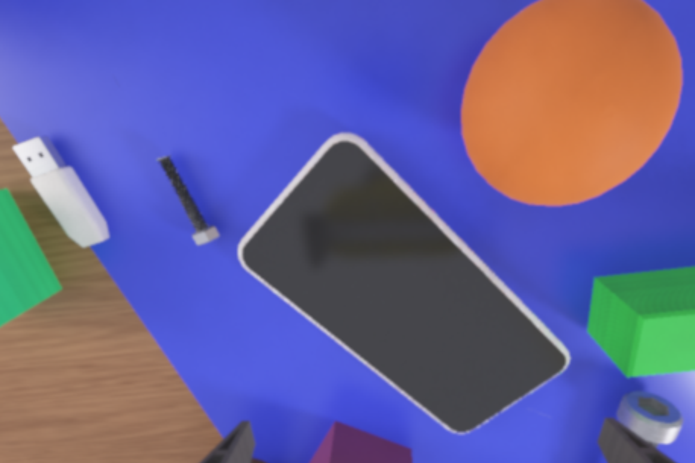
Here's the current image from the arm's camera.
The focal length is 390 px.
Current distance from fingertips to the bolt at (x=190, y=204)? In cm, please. 12.1
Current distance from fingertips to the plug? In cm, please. 16.1
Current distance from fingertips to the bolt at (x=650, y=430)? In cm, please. 13.3
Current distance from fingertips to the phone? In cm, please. 6.7
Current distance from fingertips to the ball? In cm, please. 9.4
